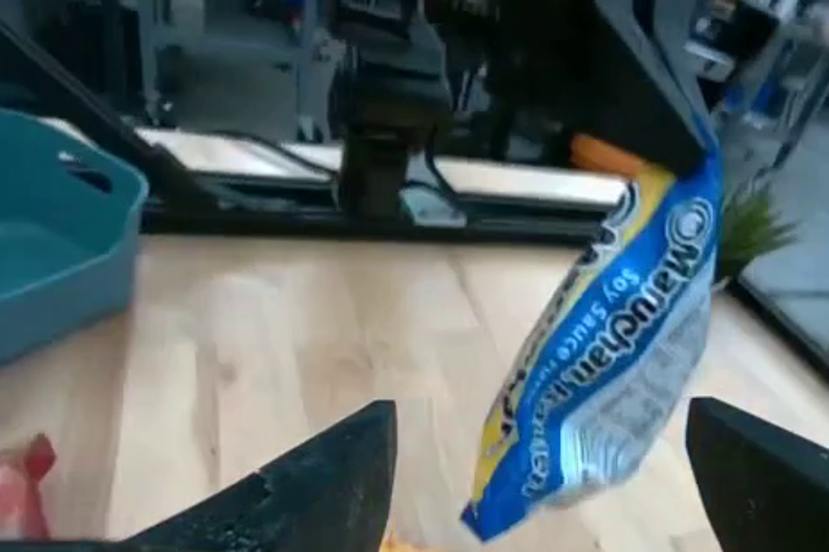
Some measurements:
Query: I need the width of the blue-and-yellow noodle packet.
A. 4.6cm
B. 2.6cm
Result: A
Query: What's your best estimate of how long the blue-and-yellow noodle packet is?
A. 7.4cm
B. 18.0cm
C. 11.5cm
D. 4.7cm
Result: C
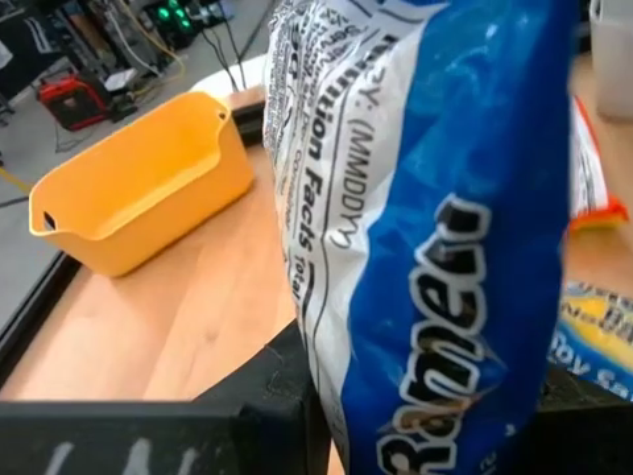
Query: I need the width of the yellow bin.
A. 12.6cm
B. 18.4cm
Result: B
